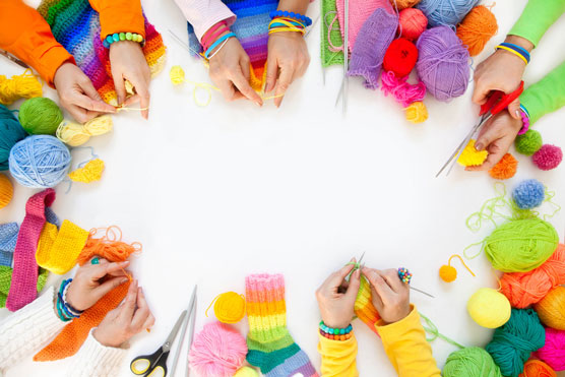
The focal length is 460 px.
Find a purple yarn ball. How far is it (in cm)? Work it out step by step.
Location: (442, 63)
Opposite edges: (434, 27), (451, 98)
Size in the image = √((451 − 434)² + (98 − 27)²) = 73 px
True size ≈ 12.7 cm
Distance = focal length × true size ÷ size in the image = 460 × 12.7 ÷ 73 = 80.0 cm
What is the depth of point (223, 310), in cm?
82.0
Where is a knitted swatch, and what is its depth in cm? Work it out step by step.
Location: (28, 251)
Opposite edges: (15, 310), (42, 191)
Size in the image = √((42 − 15)² + (310 − 191)²) = 122 px
True size ≈ 21.9 cm
Distance = focal length × true size ÷ size in the image = 460 × 21.9 ÷ 122 = 82.6 cm
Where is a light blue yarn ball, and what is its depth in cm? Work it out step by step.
Location: (40, 162)
Opposite edges: (9, 164), (70, 159)
Size in the image = √((70 − 9)² + (164 − 159)²) = 61 px
True size ≈ 10.5 cm
Distance = focal length × true size ÷ size in the image = 460 × 10.5 ÷ 61 = 79.2 cm
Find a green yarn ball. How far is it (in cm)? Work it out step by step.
Location: (520, 245)
Opposite edges: (486, 254), (557, 235)
Size in the image = √((557 − 486)² + (254 − 235)²) = 73 px
True size ≈ 13.1 cm
Distance = focal length × true size ÷ size in the image = 460 × 13.1 ÷ 73 = 82.5 cm
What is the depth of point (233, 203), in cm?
86.8
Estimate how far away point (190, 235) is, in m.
0.865
